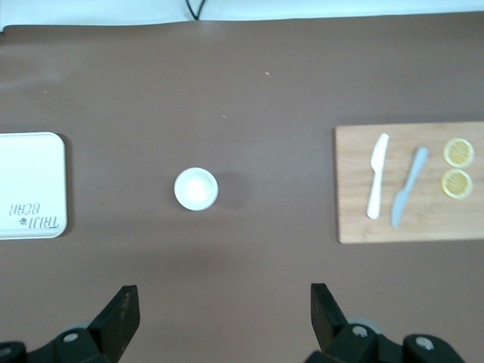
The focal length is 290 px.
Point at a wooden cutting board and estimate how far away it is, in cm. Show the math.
Position in the image: (434, 217)
Endpoints: (409, 124), (412, 240)
Size in the image = sqrt((412 - 409)**2 + (240 - 124)**2) = 116 px
True size ~ 23.8 cm
Distance from the camera = focal length * true size / size in the image = 290 * 23.8 / 116 = 59.5 cm
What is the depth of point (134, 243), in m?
0.611
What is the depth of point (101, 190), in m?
0.612
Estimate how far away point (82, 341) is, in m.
0.101
